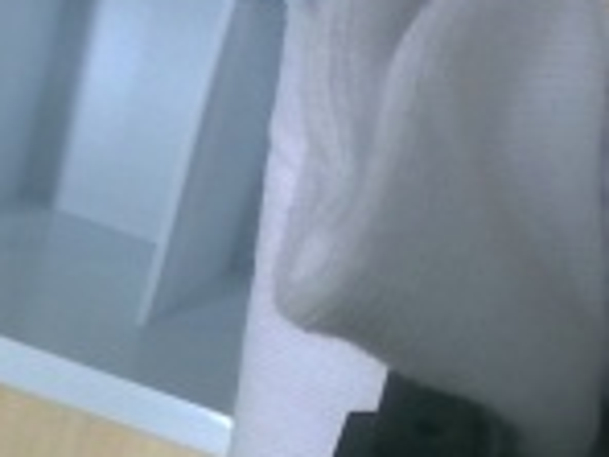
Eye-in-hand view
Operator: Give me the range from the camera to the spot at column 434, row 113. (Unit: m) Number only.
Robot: 0.085
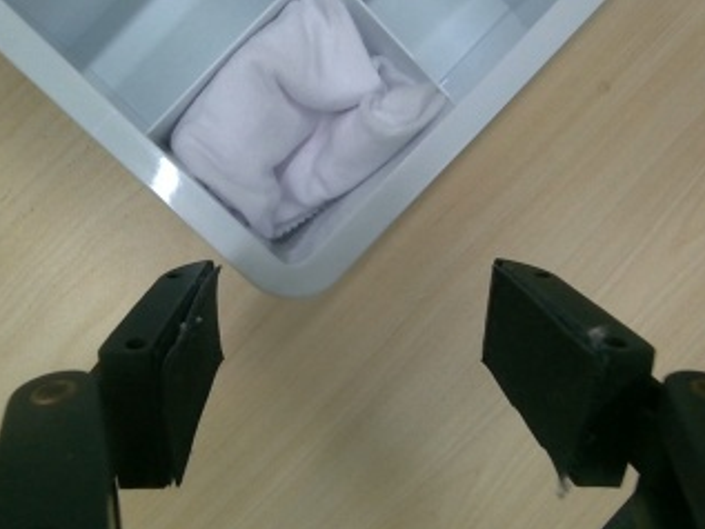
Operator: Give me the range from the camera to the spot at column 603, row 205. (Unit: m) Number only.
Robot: 0.233
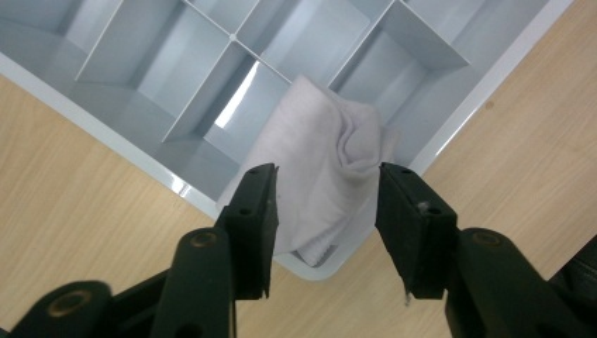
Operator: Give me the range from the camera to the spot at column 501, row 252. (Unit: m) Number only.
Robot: 0.063
